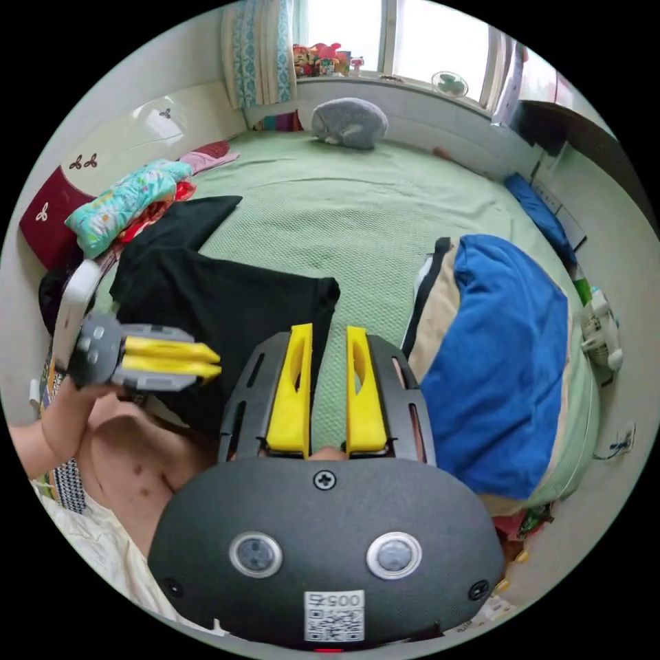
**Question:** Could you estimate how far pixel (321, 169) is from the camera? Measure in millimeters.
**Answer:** 596 mm.

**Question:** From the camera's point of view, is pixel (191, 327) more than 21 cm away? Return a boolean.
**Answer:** True

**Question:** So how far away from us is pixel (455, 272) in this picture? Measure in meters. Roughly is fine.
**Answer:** 0.22 m.

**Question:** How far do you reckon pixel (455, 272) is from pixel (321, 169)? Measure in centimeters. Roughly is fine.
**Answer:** 71 cm.

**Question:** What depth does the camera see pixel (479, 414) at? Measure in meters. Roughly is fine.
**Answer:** 0.14 m.

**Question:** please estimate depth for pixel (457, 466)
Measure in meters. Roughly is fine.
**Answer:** 0.14 m.

